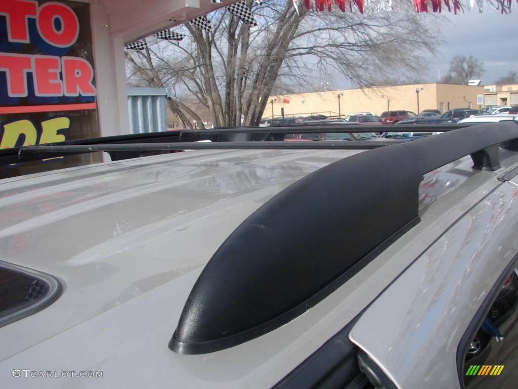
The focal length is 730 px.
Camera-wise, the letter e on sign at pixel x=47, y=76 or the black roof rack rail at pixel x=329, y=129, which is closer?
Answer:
Should be the black roof rack rail.
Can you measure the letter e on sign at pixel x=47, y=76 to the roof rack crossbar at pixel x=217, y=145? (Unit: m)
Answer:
~2.550 meters
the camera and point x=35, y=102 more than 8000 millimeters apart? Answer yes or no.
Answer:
No
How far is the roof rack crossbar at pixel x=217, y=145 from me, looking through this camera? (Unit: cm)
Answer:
That's 192.6 centimeters.
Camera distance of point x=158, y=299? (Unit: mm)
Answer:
1581 millimeters, roughly.
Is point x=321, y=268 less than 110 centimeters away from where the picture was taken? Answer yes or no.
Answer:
No
